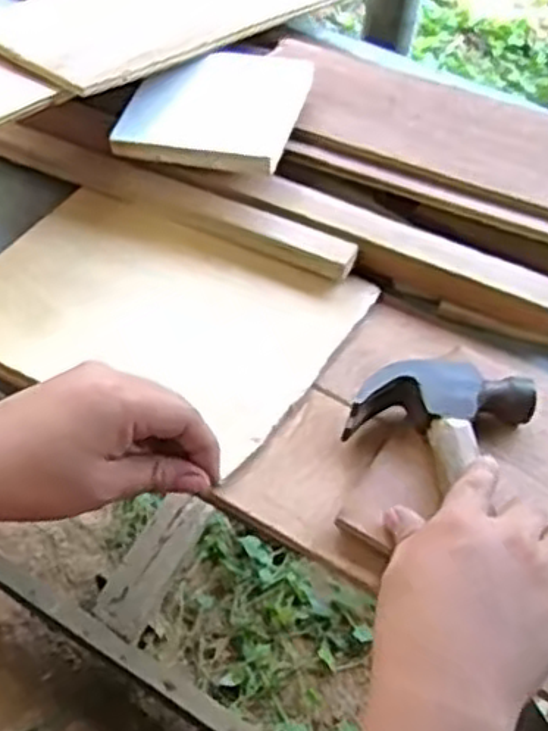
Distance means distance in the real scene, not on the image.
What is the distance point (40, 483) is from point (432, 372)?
0.883 ft

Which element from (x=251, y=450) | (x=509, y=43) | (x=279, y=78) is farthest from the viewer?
(x=509, y=43)

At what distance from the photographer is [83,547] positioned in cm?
112.8

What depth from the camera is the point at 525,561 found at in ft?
1.467

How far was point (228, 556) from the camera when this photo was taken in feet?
3.743

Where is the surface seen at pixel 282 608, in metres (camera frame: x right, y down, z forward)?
(0.010, 0.305, 1.103)

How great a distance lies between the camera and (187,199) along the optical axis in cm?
70.0

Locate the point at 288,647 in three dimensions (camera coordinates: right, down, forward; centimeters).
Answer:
(1.8, 34.7, 107.7)

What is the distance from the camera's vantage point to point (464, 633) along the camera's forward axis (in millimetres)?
417

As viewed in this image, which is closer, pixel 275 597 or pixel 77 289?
pixel 77 289

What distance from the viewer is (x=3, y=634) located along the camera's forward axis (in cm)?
104.3

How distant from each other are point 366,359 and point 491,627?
0.853 feet

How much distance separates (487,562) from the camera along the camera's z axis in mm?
442

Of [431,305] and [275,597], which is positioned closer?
[431,305]

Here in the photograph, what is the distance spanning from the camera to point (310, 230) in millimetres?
684

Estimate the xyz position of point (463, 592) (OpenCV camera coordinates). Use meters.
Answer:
(0.090, 0.109, 0.430)

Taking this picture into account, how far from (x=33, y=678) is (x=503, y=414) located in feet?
2.276

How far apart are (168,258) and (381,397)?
7.94 inches

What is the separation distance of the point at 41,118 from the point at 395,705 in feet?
1.707

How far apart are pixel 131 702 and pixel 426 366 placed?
64.4cm

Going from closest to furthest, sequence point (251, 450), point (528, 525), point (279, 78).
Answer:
1. point (528, 525)
2. point (251, 450)
3. point (279, 78)

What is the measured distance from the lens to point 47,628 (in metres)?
1.054

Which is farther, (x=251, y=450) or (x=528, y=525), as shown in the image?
(x=251, y=450)
